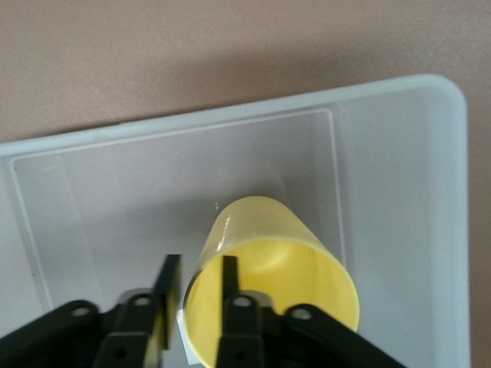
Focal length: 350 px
Q: If this photo were rotated 360 degrees, which side would the bin @ column 398, row 162 be on, right or left?
A: right
Q: To push the bin @ column 398, row 162 off the nearer of the photo's left and right edges, which side of it do I poke, left or right?
A: left
